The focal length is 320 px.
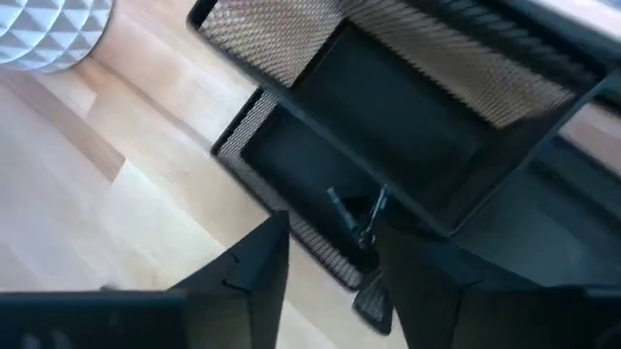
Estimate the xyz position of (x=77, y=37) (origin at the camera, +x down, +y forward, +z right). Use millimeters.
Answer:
(-98, 223, -166)

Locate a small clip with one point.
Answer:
(358,222)

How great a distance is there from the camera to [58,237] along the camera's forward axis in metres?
0.25

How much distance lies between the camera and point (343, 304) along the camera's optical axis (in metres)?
0.18

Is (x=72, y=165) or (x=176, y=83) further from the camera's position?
(x=72, y=165)

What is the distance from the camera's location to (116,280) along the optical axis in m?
0.23

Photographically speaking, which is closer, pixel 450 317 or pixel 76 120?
pixel 450 317

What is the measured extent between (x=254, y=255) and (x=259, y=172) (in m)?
0.12

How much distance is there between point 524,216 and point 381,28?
0.393 ft

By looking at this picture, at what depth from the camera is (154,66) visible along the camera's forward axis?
8.84 inches

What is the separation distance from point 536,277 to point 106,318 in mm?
181

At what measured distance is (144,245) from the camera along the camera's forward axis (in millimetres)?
228

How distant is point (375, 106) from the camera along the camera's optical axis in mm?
172

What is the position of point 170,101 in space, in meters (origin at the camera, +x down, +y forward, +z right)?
(-0.051, 0.220, -0.098)

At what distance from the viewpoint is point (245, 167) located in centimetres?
18.0

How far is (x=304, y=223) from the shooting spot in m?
0.17

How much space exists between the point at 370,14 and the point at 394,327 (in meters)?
0.17

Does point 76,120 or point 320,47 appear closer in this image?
point 320,47
